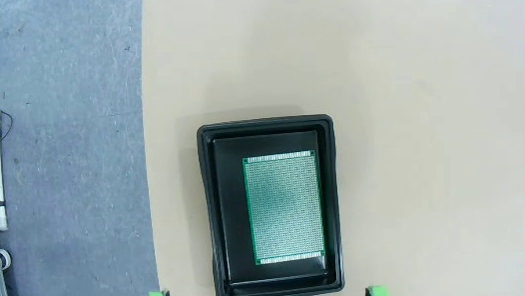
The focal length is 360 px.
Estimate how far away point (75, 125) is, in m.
1.21
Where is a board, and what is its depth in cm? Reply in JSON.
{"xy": [285, 206], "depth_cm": 39.4}
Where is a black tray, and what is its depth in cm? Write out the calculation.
Position in the image: (211, 211)
Opposite edges: (209, 215), (337, 203)
Span in the image = √((337 - 209)² + (215 - 203)²) = 129 px
Actual span ≈ 13.3 cm
Depth = focal length × actual span / span in the image = 360 × 13.3 / 129 = 37.1 cm
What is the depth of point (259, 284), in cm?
39.2
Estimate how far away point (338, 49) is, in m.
0.39
